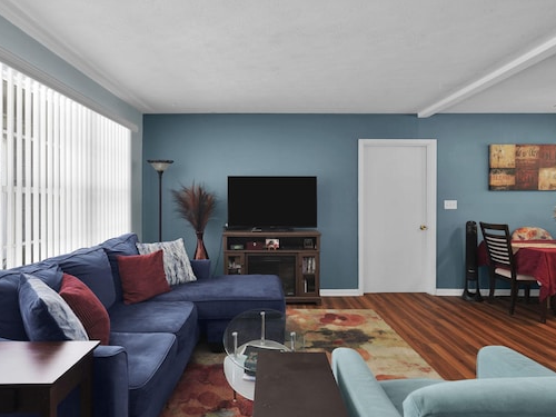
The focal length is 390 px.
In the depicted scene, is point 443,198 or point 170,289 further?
point 443,198

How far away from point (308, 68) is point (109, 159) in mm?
2300

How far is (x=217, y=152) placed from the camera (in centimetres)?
524

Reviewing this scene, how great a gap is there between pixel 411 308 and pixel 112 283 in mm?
3405

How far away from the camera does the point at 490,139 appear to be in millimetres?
5412

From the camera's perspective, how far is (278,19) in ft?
8.35

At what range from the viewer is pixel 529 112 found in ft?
17.7

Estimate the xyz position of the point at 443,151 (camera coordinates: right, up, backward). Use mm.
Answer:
(2220, 764, -5400)

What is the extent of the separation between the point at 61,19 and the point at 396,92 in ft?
10.7

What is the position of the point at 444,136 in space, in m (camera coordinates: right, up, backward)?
(2.24, 0.97, -5.40)

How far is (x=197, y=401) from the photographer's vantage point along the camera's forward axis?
2418 millimetres

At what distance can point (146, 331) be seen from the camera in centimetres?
245

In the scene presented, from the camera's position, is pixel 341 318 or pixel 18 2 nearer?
pixel 18 2

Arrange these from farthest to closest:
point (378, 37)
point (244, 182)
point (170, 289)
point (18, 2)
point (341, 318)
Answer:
point (244, 182), point (341, 318), point (170, 289), point (378, 37), point (18, 2)

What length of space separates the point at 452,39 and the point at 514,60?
2.60ft

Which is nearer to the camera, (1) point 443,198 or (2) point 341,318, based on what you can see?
(2) point 341,318

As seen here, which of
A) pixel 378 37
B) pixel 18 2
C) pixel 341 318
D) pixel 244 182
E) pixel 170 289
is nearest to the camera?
pixel 18 2

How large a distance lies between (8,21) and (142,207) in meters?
3.06

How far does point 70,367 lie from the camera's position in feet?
4.44

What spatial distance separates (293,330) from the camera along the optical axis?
8.07 feet

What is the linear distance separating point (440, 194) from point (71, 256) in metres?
4.55

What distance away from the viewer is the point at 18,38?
249cm

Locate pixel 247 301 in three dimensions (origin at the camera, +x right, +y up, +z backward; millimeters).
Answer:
(-253, -765, -3204)
